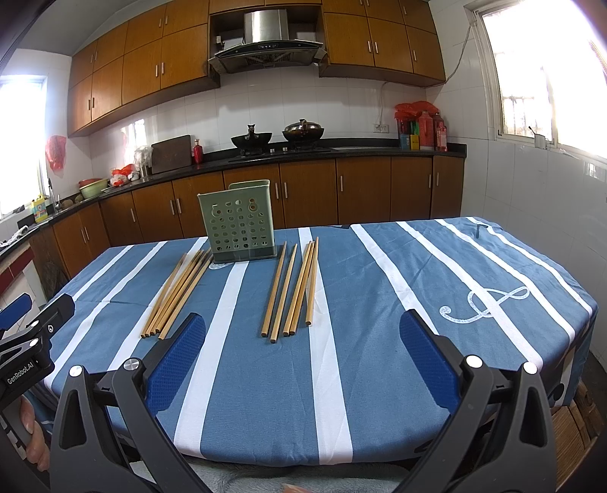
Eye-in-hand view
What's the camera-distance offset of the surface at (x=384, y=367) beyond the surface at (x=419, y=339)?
12.6 centimeters

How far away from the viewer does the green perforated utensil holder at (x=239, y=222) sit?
42.1 centimeters

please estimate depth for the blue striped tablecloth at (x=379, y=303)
30.7 centimeters

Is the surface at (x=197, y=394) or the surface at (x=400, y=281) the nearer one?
the surface at (x=197, y=394)

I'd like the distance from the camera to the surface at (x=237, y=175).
146.2 centimeters

